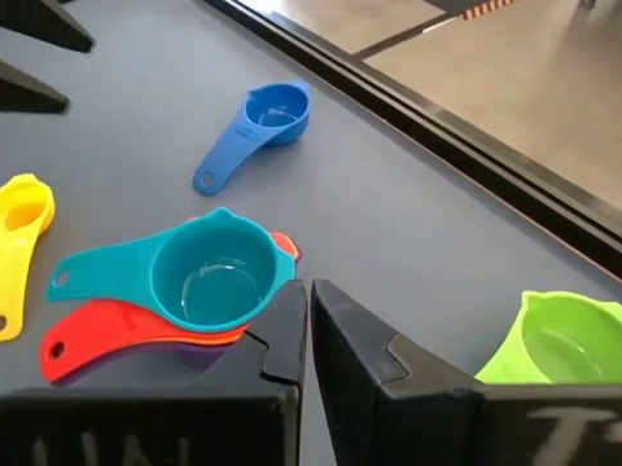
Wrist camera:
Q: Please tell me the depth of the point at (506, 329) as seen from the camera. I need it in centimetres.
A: 27.9 cm
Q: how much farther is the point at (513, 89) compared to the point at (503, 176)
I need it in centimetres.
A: 159.8 cm
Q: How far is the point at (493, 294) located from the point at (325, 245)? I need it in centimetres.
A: 11.7 cm
